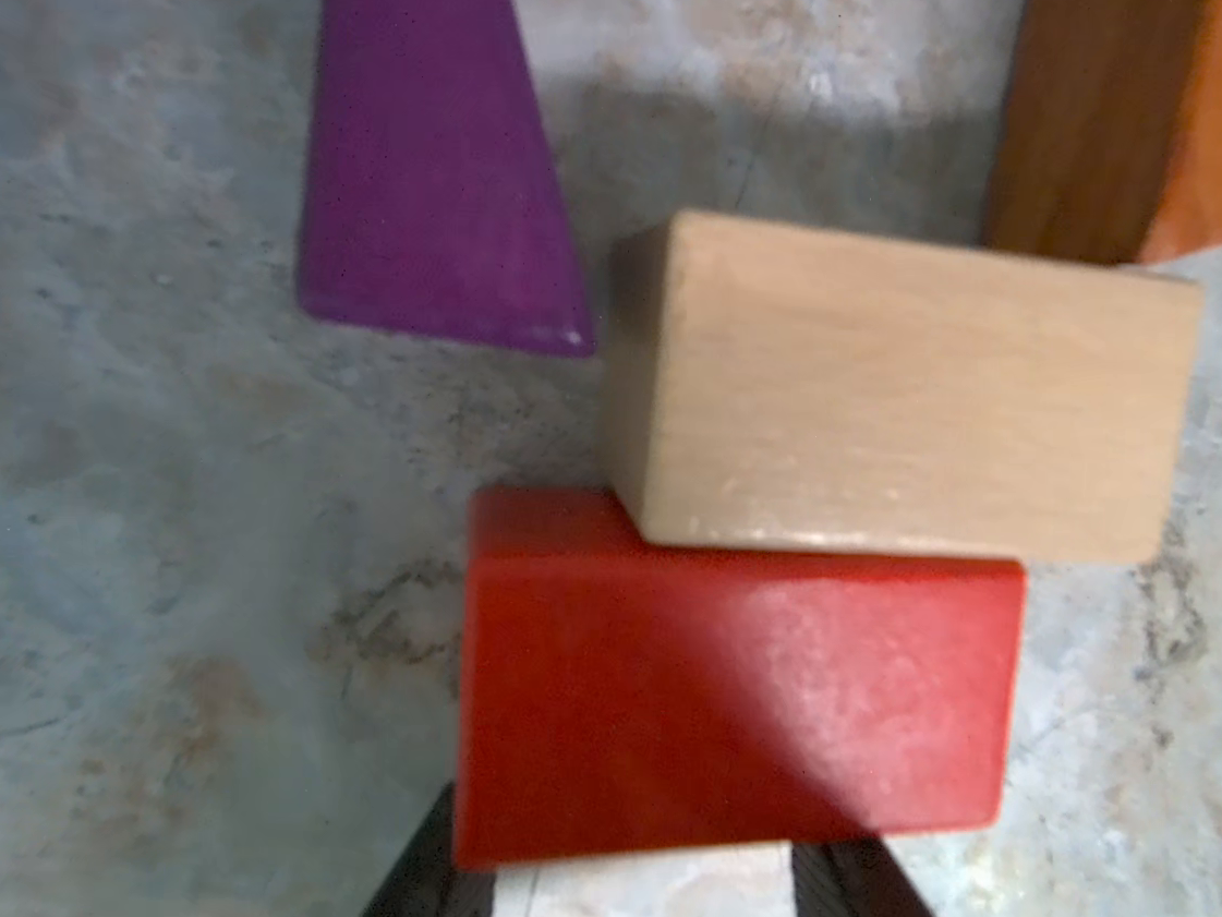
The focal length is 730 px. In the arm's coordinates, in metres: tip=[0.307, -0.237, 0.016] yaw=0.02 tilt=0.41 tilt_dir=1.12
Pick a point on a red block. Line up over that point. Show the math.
Red block: at (740, 692)
Where the gripper would land: (627, 774)
Offset right in the picture ≈ 0.005 m
Offset up in the picture ≈ 0.025 m
Picture right, in the arm's axes = (cos(yaw), sin(yaw)) = (cos(0.02), sin(0.02)) = (1.000, 0.020)
Picture up, in the arm's axes = (-sin(yaw), cos(yaw)) = (-0.020, 1.000)
Move = offset right × picture right + offset up × picture up = 0.005 × (1.000, 0.020) + 0.025 × (-0.020, 1.000) = (0.005, 0.025) m
Target = tip + move = (0.307, -0.237) + (0.005, 0.025) = (0.312, -0.212) m
Distance to move = √(0.005² + 0.025²) = 0.025 m
Lined up before moving (within 0.02 m)? 0.025 ≥ 0.02, so no
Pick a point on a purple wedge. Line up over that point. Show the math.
Purple wedge: at (420, 129)
Where the gripper would land: (627, 774)
Offset right in the picture ≈ -0.024 m
Offset up in the picture ≈ 0.074 m
Picture right, in the arm's axes = (cos(yaw), sin(yaw)) = (cos(0.02), sin(0.02)) = (1.000, 0.020)
Picture up, in the arm's axes = (-sin(yaw), cos(yaw)) = (-0.020, 1.000)
Move = offset right × picture right + offset up × picture up = -0.024 × (1.000, 0.020) + 0.074 × (-0.020, 1.000) = (-0.025, 0.074) m
Target = tip + move = (0.307, -0.237) + (-0.025, 0.074) = (0.282, -0.163) m
Distance to move = √((-0.025)² + 0.074²) = 0.078 m
Lined up before moving (within 0.02 m)? 0.078 ≥ 0.02, so no
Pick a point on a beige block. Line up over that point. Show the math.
Beige block: at (897, 401)
Where the gripper would land: (627, 774)
Offset right in the picture ≈ 0.021 m
Offset up in the picture ≈ 0.052 m
Picture right, in the arm's axes = (cos(yaw), sin(yaw)) = (cos(0.02), sin(0.02)) = (1.000, 0.020)
Picture up, in the arm's axes = (-sin(yaw), cos(yaw)) = (-0.020, 1.000)
Move = offset right × picture right + offset up × picture up = 0.021 × (1.000, 0.020) + 0.052 × (-0.020, 1.000) = (0.020, 0.052) m
Target = tip + move = (0.307, -0.237) + (0.020, 0.052) = (0.327, -0.185) m
Distance to move = √(0.020² + 0.052²) = 0.056 m
Lined up before moving (within 0.02 m)? 0.056 ≥ 0.02, so no
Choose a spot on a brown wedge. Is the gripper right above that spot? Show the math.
Brown wedge: at (1189, 14)
Where the gripper would land: (627, 774)
Offset right in the picture ≈ 0.053 m
Offset up in the picture ≈ 0.089 m
Picture right, in the arm's axes = (cos(yaw), sin(yaw)) = (cos(0.02), sin(0.02)) = (1.000, 0.020)
Picture up, in the arm's axes = (-sin(yaw), cos(yaw)) = (-0.020, 1.000)
Move = offset right × picture right + offset up × picture up = 0.053 × (1.000, 0.020) + 0.089 × (-0.020, 1.000) = (0.051, 0.090) m
Target = tip + move = (0.307, -0.237) + (0.051, 0.090) = (0.358, -0.147) m
Distance to move = √(0.051² + 0.090²) = 0.103 m
Lined up (within 0.02 m)? 0.103 ≥ 0.02, so no
